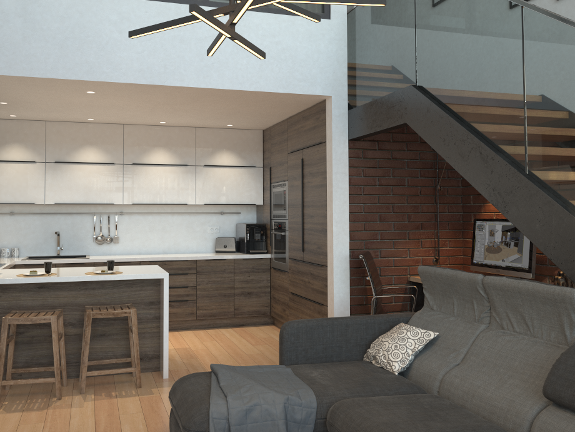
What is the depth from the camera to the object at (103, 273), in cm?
456.4
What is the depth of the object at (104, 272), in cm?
452.4
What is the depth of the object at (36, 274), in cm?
440.6
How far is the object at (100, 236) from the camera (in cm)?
669.7
